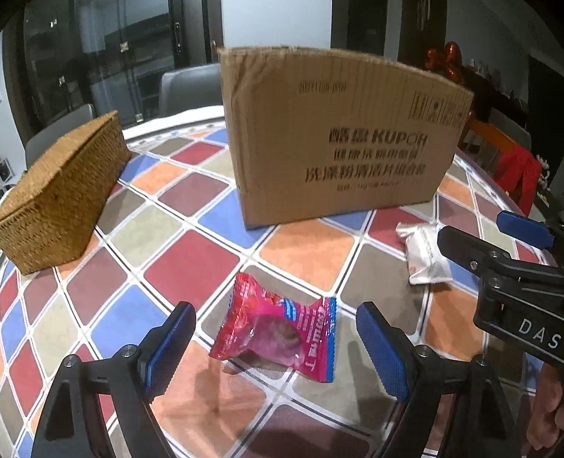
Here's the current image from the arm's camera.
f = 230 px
Given 100 mm, is point [393, 235] nearer the camera than that?
=> No.
Given 90 mm, is the open-topped brown box near [339, 137] nearer the camera than that?
=> No.
Given 270 mm, is the white snack packet near [425, 257] nearer the camera than that?
=> Yes.
Given 250 mm, is the red snack packet near [278, 332] nearer the camera than that?
=> Yes.
Given 80 mm, is the tabletop near [188, 265] nearer the camera than that?
=> No.
Given 200 mm, is point [393, 325] nearer the camera than that?
=> Yes.
Give me the difference in range between point [221, 170] and point [134, 232], the first being farther.
=> Measured from the camera, point [221, 170] sits behind point [134, 232] by 77 mm.
